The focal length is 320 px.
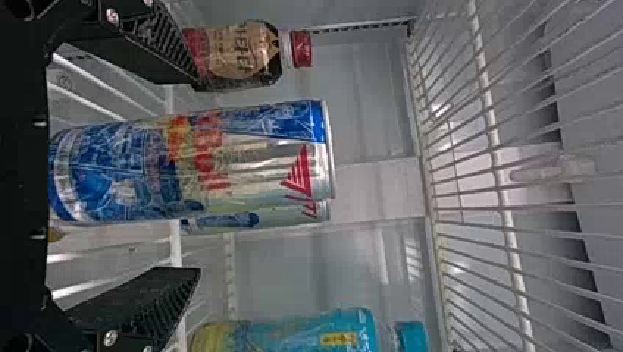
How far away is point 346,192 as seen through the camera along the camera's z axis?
442mm

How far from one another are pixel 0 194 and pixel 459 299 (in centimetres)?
45.0

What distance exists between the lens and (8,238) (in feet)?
0.23

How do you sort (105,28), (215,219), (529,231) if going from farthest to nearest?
1. (215,219)
2. (529,231)
3. (105,28)

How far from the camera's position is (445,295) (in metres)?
0.41

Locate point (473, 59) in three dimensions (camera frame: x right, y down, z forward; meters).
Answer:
(0.141, -0.104, 0.284)

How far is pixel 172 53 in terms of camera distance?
0.14 metres

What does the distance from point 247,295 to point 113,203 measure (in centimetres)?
33.8

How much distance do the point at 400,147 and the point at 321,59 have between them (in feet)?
0.58

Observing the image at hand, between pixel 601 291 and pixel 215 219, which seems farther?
pixel 601 291

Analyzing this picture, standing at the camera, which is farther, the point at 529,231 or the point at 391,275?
the point at 391,275

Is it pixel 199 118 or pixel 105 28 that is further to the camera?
pixel 199 118

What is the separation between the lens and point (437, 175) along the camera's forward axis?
0.41m

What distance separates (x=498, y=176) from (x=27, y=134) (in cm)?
29.5

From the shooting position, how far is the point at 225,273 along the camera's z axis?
0.42 metres

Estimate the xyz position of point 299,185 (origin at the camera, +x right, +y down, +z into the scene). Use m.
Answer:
(-0.008, 0.005, 0.144)

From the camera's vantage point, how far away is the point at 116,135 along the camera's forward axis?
0.477 ft

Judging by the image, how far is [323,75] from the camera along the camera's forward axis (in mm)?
475

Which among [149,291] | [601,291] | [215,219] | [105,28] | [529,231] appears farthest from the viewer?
[601,291]

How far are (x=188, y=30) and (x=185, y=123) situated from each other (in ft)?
0.69

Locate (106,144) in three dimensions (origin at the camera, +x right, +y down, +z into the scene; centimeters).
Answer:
(-9.5, -1.4, 14.3)

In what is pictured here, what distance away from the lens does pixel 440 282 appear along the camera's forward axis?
0.42 meters

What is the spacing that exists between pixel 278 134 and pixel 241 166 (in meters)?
0.02
